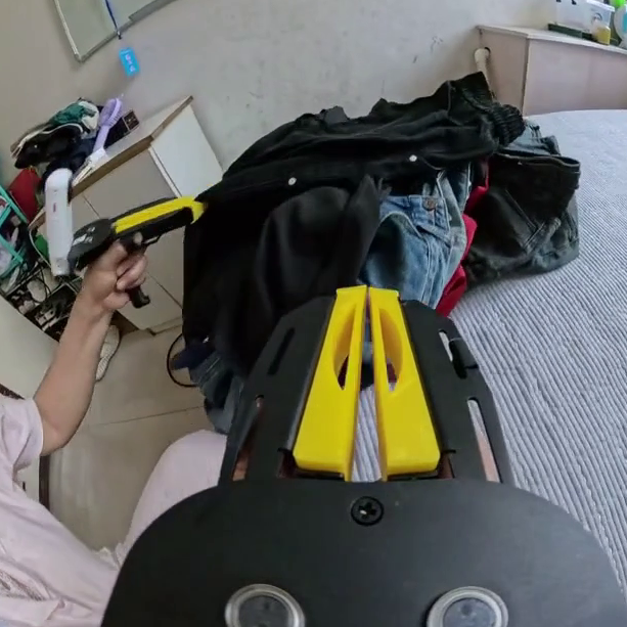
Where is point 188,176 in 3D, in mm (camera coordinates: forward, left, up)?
(763, 386, 389)

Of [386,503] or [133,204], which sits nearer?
[386,503]

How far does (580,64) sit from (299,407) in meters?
1.383

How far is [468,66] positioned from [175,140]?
3.751ft

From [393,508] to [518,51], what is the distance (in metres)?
1.251

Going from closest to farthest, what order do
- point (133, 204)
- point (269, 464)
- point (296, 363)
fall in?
point (269, 464) → point (296, 363) → point (133, 204)

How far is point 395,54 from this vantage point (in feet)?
2.484

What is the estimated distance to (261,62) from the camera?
765 mm

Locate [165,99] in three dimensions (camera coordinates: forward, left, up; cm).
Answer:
(81.3, 59.1, 74.7)

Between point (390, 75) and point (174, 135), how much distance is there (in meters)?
0.802

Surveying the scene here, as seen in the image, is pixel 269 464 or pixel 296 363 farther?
pixel 296 363

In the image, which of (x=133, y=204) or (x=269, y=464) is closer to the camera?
(x=269, y=464)

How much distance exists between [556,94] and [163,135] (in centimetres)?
132.2

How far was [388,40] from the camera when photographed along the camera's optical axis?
71.3 cm

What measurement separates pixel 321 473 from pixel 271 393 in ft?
0.083

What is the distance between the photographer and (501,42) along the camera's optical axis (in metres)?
0.584

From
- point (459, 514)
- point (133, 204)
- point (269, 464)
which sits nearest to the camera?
point (459, 514)

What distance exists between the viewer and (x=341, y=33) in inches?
27.33

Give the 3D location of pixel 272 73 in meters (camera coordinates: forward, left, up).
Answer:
(0.798, 0.188, 0.831)

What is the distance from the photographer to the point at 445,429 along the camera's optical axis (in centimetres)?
6.3

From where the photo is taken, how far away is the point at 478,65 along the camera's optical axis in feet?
2.451

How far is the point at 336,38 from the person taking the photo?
2.326 ft

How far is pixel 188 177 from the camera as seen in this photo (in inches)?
29.96
